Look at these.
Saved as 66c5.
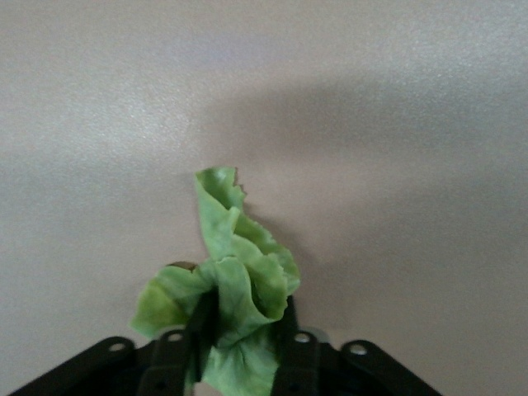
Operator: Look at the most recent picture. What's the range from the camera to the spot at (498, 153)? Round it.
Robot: approx. 14 cm
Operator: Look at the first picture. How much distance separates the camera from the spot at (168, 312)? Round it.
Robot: approx. 14 cm
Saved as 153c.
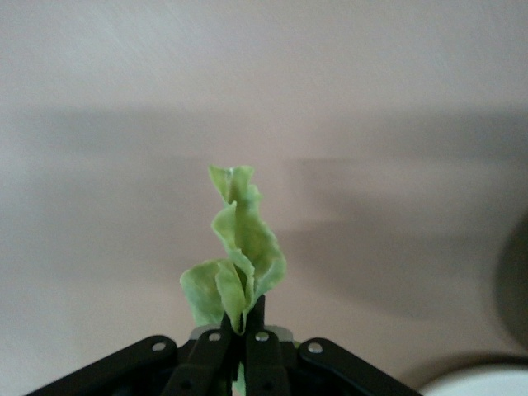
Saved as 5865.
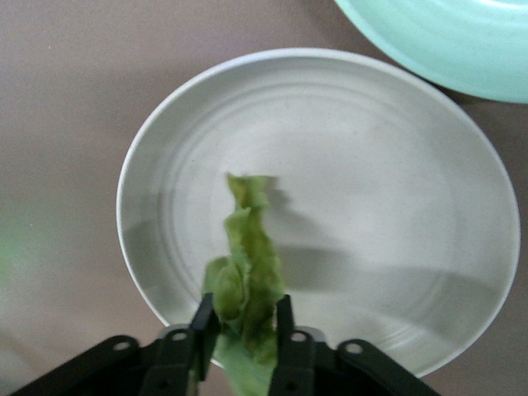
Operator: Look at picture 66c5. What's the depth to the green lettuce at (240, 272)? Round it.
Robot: approx. 12 cm
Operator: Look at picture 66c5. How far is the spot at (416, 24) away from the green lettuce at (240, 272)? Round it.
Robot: approx. 12 cm
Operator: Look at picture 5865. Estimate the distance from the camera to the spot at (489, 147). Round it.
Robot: approx. 12 cm
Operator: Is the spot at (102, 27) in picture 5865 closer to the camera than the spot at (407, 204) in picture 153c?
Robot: yes
